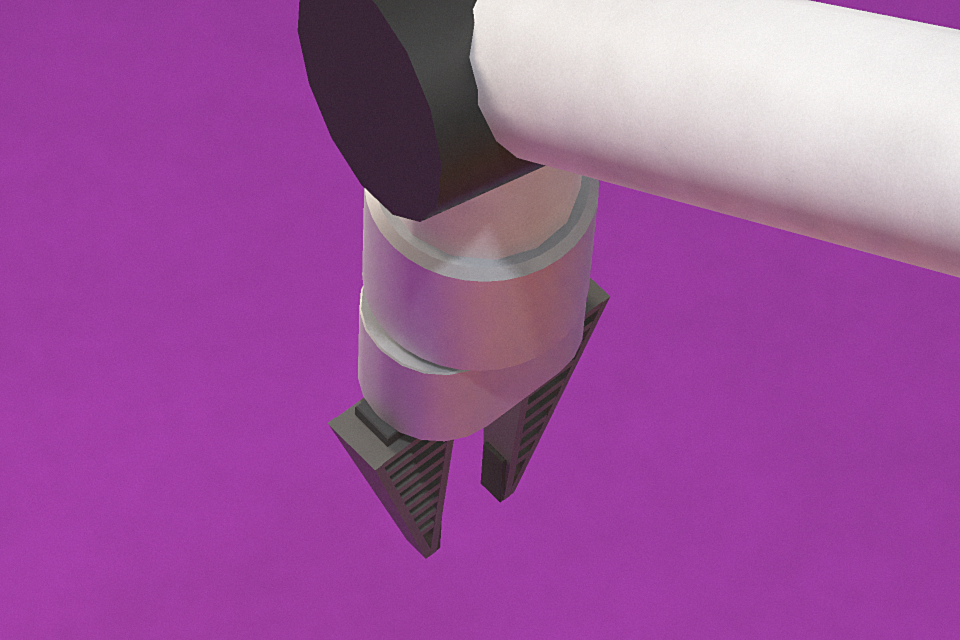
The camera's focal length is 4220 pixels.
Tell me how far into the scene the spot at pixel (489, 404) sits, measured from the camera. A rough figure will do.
1.4 m.
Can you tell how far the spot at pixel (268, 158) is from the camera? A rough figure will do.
2.9 m.
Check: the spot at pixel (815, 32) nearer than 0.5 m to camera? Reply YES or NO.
NO.
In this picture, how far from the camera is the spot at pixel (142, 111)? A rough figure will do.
2.9 m.
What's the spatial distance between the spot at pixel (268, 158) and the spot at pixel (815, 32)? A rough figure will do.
1.8 m.
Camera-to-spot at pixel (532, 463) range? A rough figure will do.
2.6 m.
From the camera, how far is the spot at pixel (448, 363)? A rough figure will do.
1.3 m.
